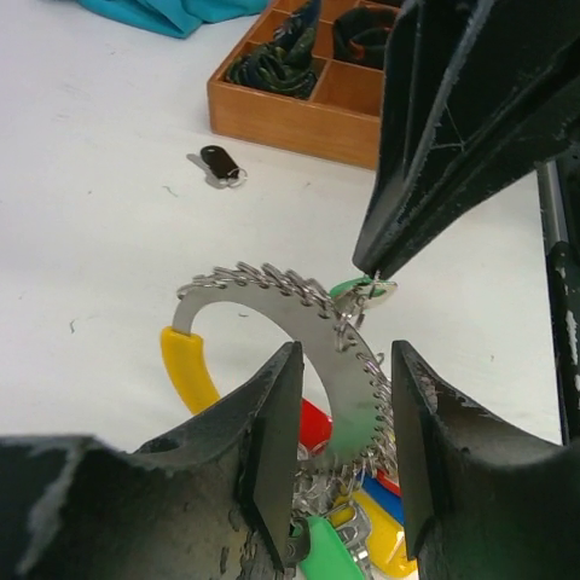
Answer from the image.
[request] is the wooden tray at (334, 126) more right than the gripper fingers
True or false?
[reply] False
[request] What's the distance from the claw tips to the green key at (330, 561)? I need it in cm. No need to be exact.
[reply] 13 cm
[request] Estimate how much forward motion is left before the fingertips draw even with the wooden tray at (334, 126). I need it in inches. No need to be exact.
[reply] 11 in
